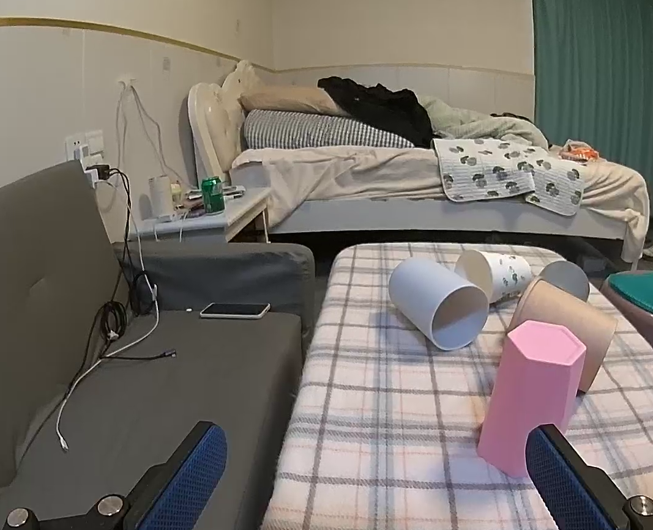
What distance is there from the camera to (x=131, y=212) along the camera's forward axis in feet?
3.824

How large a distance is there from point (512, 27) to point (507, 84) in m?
0.530

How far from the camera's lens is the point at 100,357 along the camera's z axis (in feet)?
2.407

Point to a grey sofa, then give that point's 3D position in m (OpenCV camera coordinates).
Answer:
(51,361), at (-0.570, 0.166, 0.602)

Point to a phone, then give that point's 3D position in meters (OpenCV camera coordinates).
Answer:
(234, 310), at (-0.220, 0.103, 0.880)

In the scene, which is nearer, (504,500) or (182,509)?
(182,509)

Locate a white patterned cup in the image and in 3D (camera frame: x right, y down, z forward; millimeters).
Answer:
(497, 272), at (194, 5, 400)

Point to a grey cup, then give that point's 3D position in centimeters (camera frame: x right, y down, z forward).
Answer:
[565,279], at (26.1, 0.8, 35.6)

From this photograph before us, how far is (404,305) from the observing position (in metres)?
0.388

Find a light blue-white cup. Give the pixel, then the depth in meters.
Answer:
[437, 300], 0.334 meters

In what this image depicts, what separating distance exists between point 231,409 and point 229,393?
0.137ft

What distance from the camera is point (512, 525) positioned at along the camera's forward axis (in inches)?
6.70

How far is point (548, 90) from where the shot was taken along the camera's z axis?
2.520 meters

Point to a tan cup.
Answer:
(571, 324)

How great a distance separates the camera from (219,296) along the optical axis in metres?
0.913

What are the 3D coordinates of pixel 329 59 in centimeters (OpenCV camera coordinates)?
(-2.3, -165.0, 269.9)

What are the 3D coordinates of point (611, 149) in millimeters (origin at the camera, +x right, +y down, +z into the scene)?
(2480, -1166, 2568)

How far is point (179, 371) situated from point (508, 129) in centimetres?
181.1

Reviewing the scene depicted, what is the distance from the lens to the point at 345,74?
2727mm

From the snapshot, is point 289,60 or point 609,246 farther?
point 289,60

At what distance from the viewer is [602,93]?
7.889 ft

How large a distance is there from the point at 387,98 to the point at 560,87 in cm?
194.4

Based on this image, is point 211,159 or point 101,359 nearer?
point 101,359
